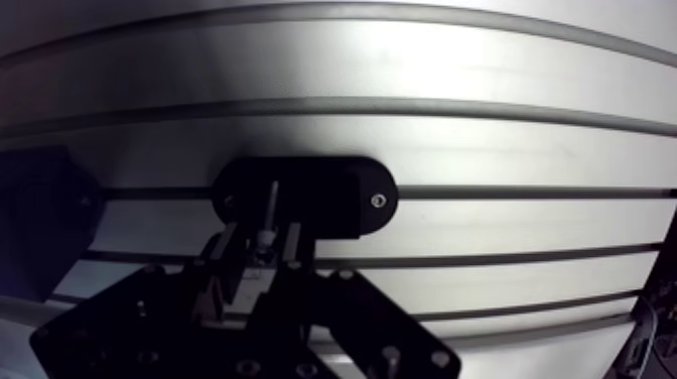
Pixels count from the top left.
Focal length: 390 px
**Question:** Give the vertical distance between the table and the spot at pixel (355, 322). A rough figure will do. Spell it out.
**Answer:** eleven centimetres

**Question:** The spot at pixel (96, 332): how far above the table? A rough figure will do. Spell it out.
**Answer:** thirteen centimetres

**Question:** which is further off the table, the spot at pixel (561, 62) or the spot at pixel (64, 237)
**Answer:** the spot at pixel (64, 237)

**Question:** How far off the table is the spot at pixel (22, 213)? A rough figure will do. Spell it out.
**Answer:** six centimetres

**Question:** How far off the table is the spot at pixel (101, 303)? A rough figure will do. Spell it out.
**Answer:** twelve centimetres

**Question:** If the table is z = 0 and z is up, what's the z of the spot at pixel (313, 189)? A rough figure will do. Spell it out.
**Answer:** two centimetres

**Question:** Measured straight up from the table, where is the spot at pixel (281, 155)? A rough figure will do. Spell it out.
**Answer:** zero centimetres

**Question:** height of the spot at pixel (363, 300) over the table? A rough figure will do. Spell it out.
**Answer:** eleven centimetres

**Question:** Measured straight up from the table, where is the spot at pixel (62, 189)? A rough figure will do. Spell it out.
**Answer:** two centimetres

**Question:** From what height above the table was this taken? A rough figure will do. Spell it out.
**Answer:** twenty centimetres

